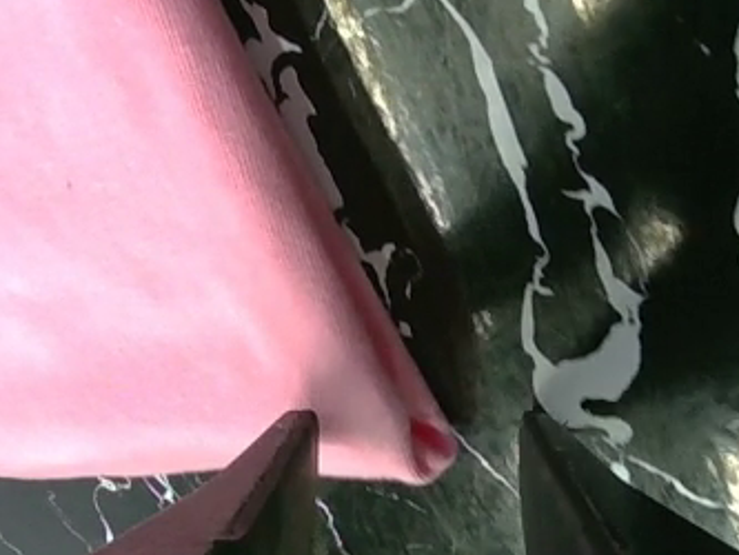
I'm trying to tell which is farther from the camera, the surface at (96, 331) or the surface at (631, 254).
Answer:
surface at (96, 331)
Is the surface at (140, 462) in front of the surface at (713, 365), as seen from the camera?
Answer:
no
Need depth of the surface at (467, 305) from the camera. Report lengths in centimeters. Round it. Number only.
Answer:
14
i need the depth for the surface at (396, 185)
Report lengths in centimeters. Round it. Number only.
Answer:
14
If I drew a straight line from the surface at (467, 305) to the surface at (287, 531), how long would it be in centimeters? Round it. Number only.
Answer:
5
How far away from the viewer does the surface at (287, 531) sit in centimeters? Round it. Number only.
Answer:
12
